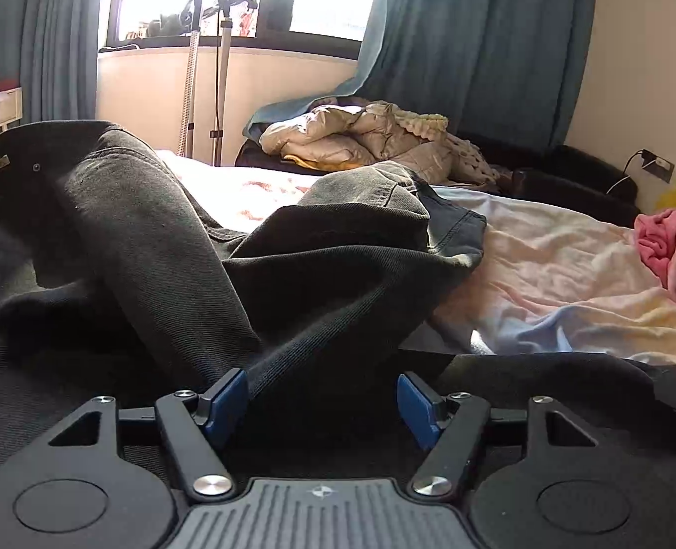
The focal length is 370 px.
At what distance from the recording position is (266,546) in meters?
0.05

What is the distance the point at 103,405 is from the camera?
0.08 meters

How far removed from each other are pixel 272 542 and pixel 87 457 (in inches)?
1.72

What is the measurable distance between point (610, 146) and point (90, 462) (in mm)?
1994

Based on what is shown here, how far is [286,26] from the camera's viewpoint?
4.766 feet

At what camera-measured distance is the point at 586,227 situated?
630 mm

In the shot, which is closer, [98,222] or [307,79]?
[98,222]

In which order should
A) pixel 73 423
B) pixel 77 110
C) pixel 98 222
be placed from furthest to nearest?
pixel 77 110 → pixel 98 222 → pixel 73 423

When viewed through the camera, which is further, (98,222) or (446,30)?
(446,30)

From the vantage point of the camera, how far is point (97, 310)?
0.18 meters

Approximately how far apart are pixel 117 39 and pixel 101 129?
169.3cm

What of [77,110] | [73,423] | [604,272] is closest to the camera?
[73,423]

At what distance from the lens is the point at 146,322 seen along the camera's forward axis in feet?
0.55

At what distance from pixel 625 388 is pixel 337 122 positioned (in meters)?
1.09

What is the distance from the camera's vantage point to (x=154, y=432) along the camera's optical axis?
0.09 m

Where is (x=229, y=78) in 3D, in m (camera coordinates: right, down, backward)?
(-0.466, -0.860, -1.428)

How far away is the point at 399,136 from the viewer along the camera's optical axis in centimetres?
117.0

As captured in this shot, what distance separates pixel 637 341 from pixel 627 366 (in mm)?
248

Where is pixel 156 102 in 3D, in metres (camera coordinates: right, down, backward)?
(-0.791, -0.770, -1.392)

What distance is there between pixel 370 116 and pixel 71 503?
1233mm

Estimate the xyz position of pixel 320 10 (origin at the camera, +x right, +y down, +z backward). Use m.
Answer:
(-0.069, -1.243, -1.439)

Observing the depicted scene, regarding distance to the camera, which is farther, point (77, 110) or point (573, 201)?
point (77, 110)

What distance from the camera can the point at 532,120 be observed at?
5.389 ft
